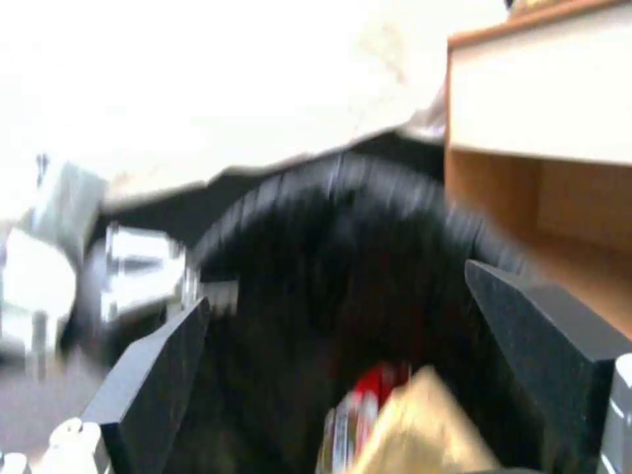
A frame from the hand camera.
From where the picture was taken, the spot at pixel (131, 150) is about 47.8 cm away.
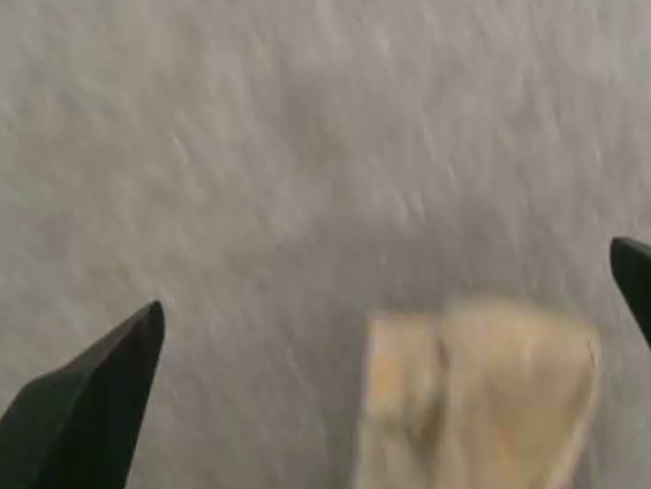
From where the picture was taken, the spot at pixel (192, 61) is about 21.0 cm away.
